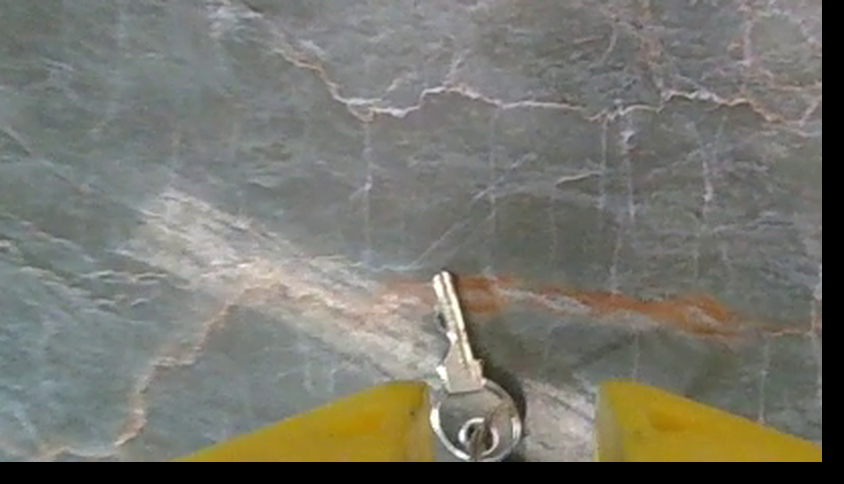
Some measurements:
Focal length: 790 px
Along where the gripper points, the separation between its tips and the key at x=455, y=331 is 25 mm.
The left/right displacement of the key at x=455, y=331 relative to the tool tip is 9 mm to the left.
